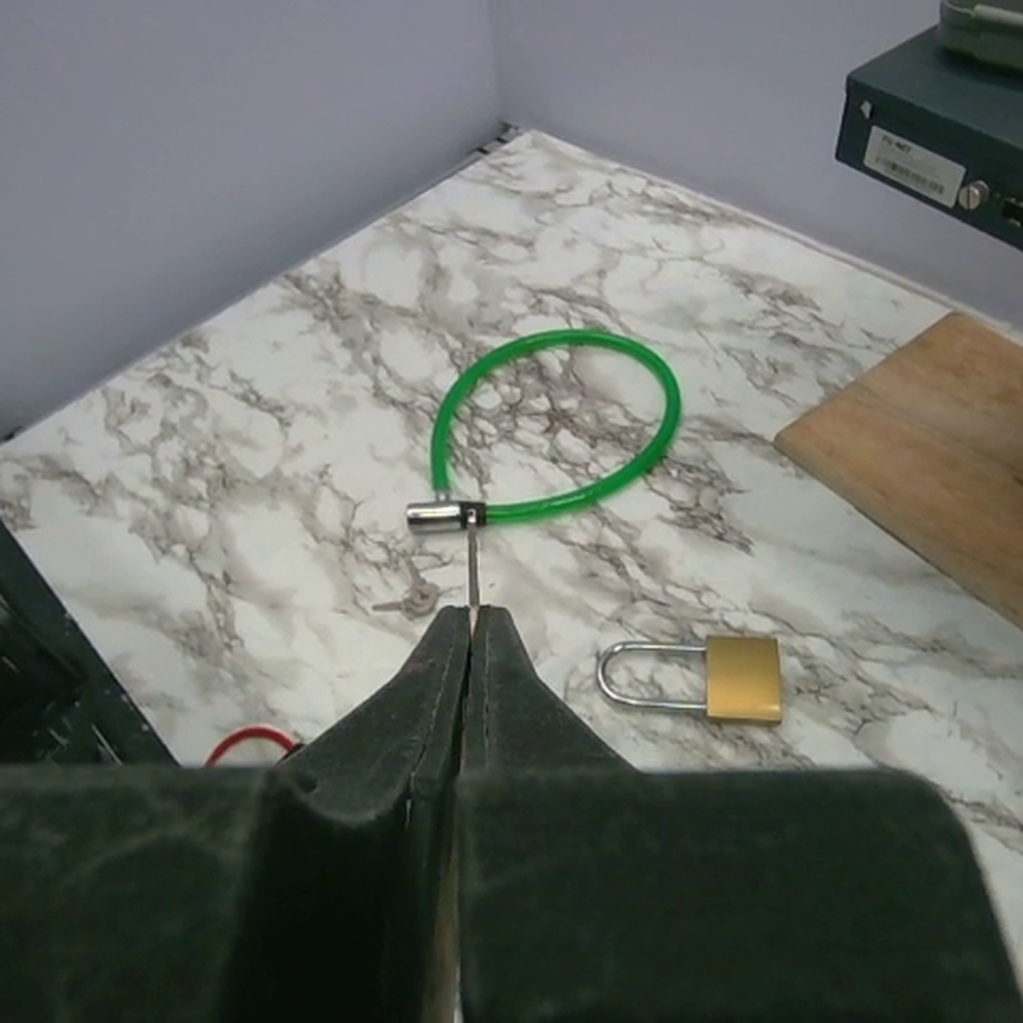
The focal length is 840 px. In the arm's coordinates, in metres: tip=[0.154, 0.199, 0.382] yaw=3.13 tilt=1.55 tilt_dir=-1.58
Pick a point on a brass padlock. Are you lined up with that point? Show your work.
Brass padlock: pixel (740, 661)
Where the gripper would land if it went straight down: (565, 998)
Error right in the image ≈ 0.120 m
Error up in the image ≈ 0.182 m
Image right, in the arm's axes = (cos(yaw), sin(yaw)) = (cos(3.13), sin(3.13)) = (-1.000, 0.012)
Image up, in the arm's axes = (-sin(yaw), cos(yaw)) = (-0.012, -1.000)
Move = error right × image right + error up × image up = 0.120 × (-1.000, 0.012) + 0.182 × (-0.012, -1.000) = (-0.122, -0.181) m
Goal = tip + move = (0.154, 0.199) + (-0.122, -0.181) = (0.032, 0.018) m
Distance to move = √((-0.122)² + (-0.181)²) = 0.218 m
Lined up (within 0.02 m)? 0.218 ≥ 0.02, so no
